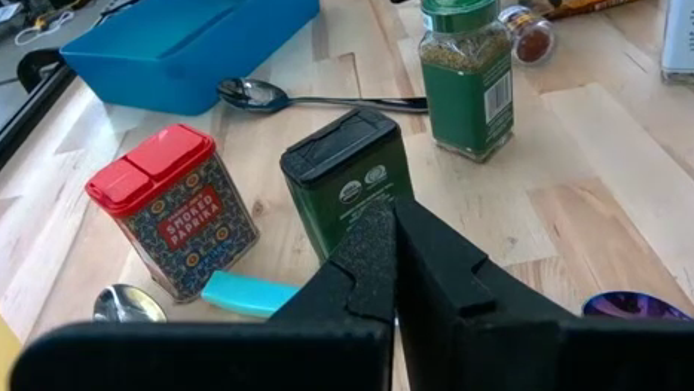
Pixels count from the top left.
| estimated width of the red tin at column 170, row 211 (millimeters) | 63 |
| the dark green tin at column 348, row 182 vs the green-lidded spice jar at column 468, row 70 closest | dark green tin |
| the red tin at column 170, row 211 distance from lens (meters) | 0.256 |
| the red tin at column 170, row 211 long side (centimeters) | 8.9 |
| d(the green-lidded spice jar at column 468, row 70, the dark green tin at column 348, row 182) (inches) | 4.0 |
